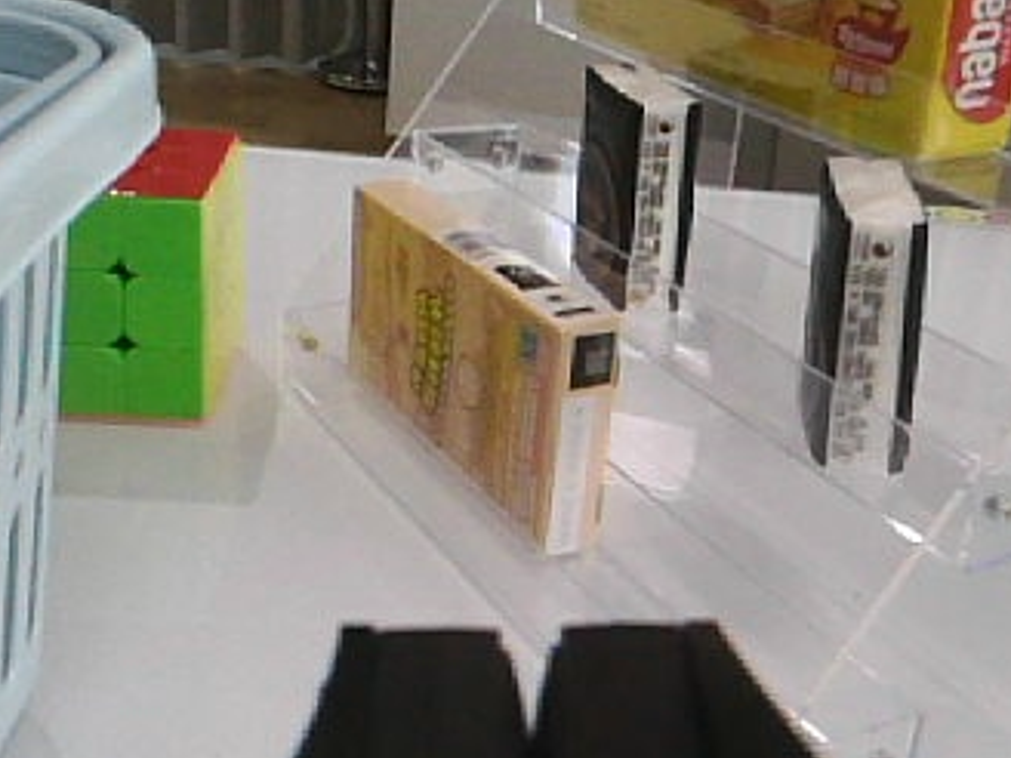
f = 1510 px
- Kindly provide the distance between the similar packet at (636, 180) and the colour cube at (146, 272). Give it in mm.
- 184 mm
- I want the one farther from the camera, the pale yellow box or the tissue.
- the pale yellow box
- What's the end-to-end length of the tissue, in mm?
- 83 mm
